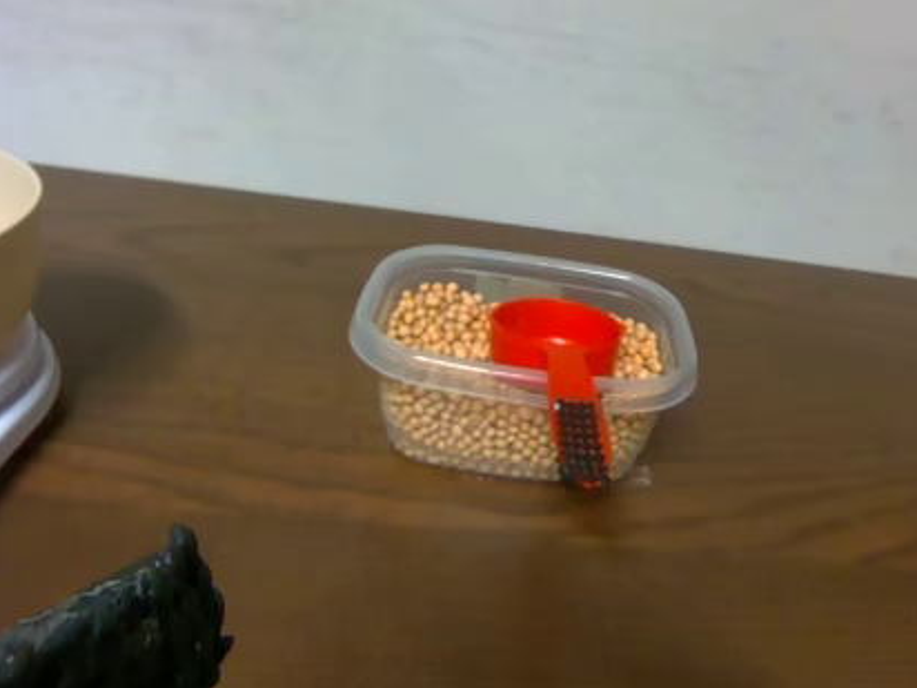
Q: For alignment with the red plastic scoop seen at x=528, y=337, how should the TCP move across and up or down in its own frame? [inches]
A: Left 0.6 inches, then down 2.9 inches.
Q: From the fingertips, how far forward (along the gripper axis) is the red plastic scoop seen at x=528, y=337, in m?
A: 0.253 metres.
